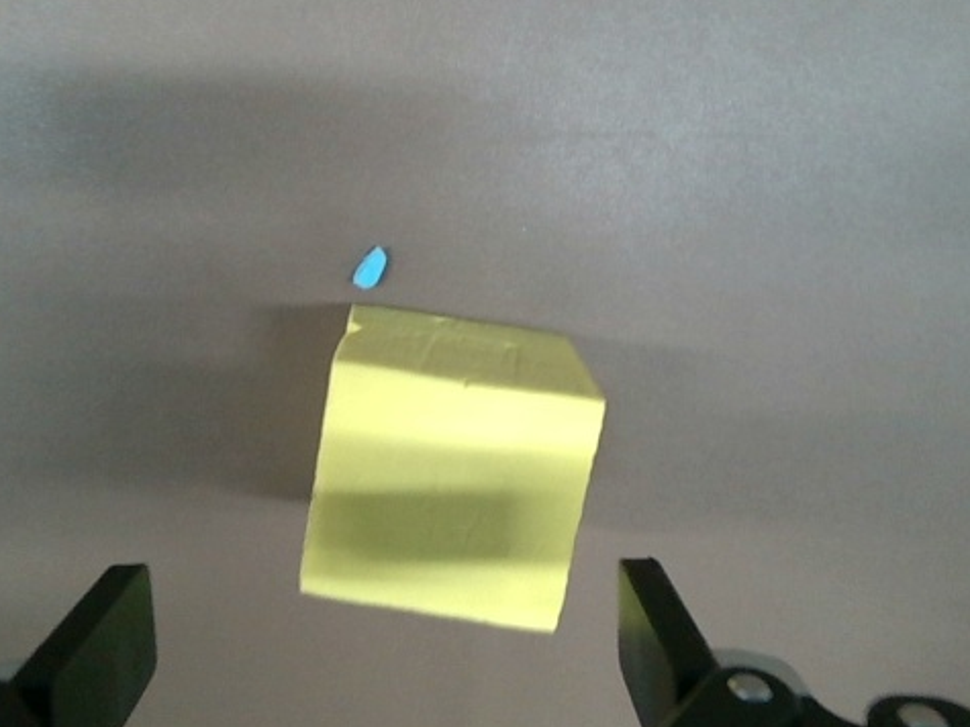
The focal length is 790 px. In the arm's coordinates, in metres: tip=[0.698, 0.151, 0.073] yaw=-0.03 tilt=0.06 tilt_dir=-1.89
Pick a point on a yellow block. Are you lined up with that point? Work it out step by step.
Yellow block: pixel (460, 427)
Spot straight below the gripper: (394, 519)
Offset right in the image ≈ 0.016 m
Offset up in the image ≈ 0.023 m
Image right, in the arm's axes = (cos(yaw), sin(yaw)) = (cos(-0.03), sin(-0.03)) = (1.000, -0.030)
Image up, in the arm's axes = (-sin(yaw), cos(yaw)) = (0.030, 1.000)
Move = offset right · image right + offset up · image up = 0.016 · (1.000, -0.030) + 0.023 · (0.030, 1.000) = (0.017, 0.023) m
Goal = tip + move = (0.698, 0.151) + (0.017, 0.023) = (0.715, 0.174) m
Length of the move = √(0.017² + 0.023²) = 0.029 m
Lined up (within 0.02 m)? 0.029 ≥ 0.02, so no
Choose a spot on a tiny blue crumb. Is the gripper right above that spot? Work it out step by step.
Tiny blue crumb: pixel (368, 274)
Spot straight below the gripper: (394, 519)
Offset right in the image ≈ -0.009 m
Offset up in the image ≈ 0.050 m
Image right, in the arm's axes = (cos(yaw), sin(yaw)) = (cos(-0.03), sin(-0.03)) = (1.000, -0.030)
Image up, in the arm's axes = (-sin(yaw), cos(yaw)) = (0.030, 1.000)
Move = offset right · image right + offset up · image up = -0.009 · (1.000, -0.030) + 0.050 · (0.030, 1.000) = (-0.007, 0.050) m
Goal = tip + move = (0.698, 0.151) + (-0.007, 0.050) = (0.691, 0.201) m
Length of the move = √((-0.007)² + 0.050²) = 0.050 m
Lined up (within 0.02 m)? 0.050 ≥ 0.02, so no
